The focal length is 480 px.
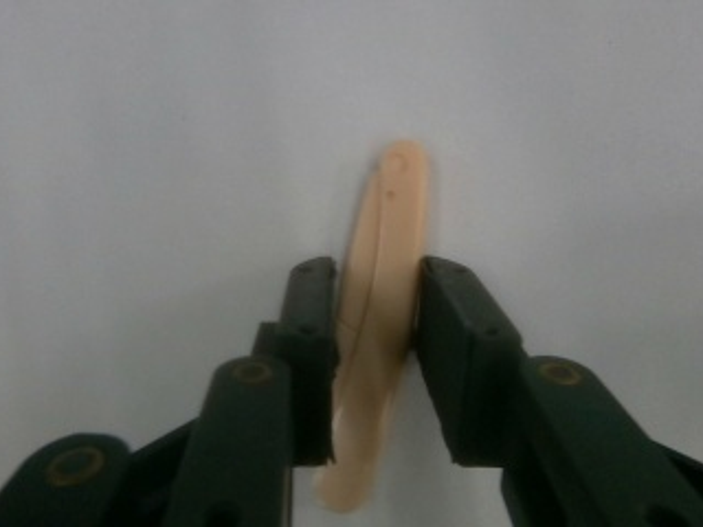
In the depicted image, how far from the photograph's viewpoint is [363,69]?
111 mm

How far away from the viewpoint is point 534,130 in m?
0.112

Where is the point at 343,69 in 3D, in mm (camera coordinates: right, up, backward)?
(-2, 45, -111)

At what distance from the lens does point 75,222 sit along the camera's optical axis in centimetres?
10.9

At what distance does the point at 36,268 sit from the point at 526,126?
4.69 inches

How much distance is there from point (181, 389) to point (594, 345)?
0.315 ft

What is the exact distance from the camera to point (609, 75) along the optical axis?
0.113 m

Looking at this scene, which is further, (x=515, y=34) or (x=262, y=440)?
(x=515, y=34)

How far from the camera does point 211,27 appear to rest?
11.0 centimetres

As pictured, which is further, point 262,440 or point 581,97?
point 581,97

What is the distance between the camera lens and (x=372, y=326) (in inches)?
3.63

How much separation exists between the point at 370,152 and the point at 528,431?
7.0 cm

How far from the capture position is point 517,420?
0.222ft

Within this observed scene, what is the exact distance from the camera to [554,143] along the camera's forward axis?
112 mm

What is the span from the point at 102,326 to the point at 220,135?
0.172 ft

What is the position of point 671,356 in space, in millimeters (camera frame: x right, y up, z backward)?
(74, -22, -112)

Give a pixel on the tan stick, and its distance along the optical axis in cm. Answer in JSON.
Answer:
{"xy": [378, 319], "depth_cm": 9.2}
